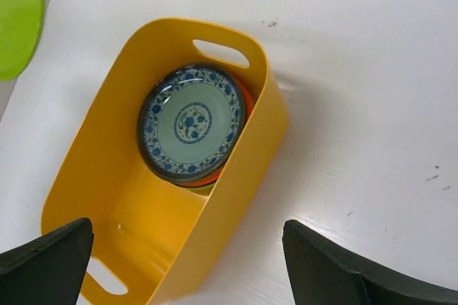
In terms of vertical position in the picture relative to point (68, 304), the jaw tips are further up.
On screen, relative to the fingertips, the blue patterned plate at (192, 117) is higher.
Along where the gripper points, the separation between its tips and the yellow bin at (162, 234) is 0.16m.
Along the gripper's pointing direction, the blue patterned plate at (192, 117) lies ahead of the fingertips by 0.25m.
